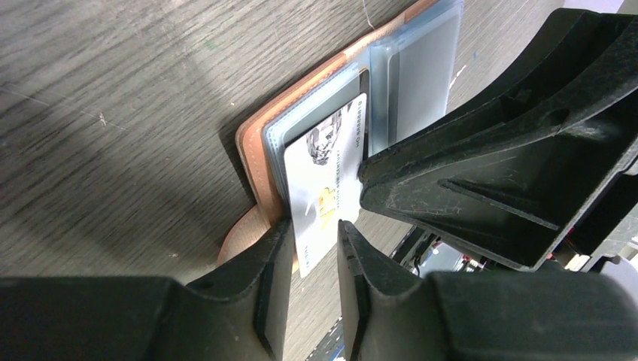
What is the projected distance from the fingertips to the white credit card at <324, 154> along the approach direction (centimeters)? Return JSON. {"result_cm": 1.7}
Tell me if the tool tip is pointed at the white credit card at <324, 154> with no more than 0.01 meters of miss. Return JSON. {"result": false}
